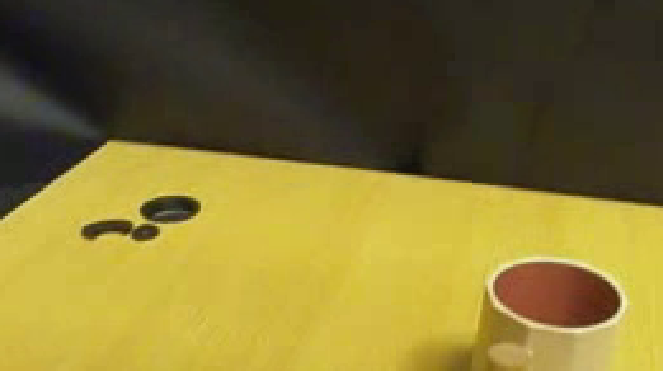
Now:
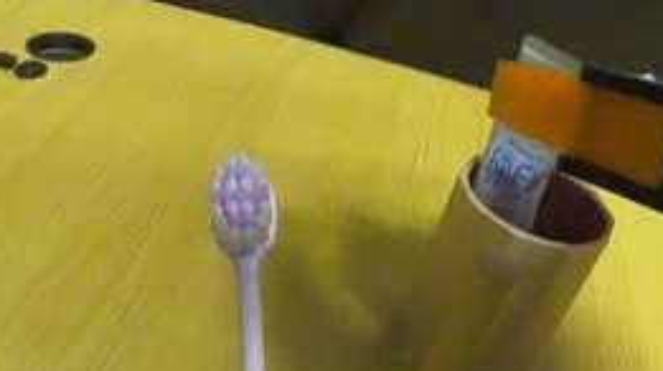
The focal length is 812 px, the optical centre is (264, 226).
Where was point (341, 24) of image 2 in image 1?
[413, 155]
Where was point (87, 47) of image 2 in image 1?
[193, 206]
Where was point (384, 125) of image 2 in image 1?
[459, 241]
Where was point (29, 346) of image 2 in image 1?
out of view
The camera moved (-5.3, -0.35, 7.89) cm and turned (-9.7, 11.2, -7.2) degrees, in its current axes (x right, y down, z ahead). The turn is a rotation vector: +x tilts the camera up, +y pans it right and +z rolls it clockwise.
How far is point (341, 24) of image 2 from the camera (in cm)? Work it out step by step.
In image 1: (413, 155)
Lens distortion: too large to triangulate
Estimated depth: about 64.1 cm
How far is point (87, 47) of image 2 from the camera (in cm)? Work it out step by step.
In image 1: (193, 206)
Lens distortion: too large to triangulate
Estimated depth: about 61.1 cm
